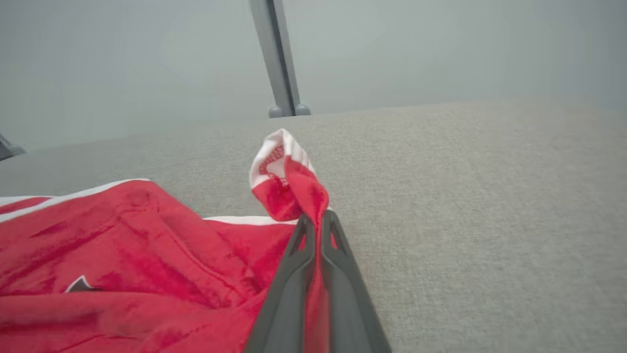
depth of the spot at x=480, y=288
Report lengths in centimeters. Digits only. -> 13.9
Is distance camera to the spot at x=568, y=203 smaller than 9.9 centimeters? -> nope
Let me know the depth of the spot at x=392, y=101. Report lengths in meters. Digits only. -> 0.618
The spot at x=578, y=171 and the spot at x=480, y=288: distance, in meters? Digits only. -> 0.156
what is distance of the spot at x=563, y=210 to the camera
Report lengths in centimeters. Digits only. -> 16.8
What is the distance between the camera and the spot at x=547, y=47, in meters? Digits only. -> 0.494
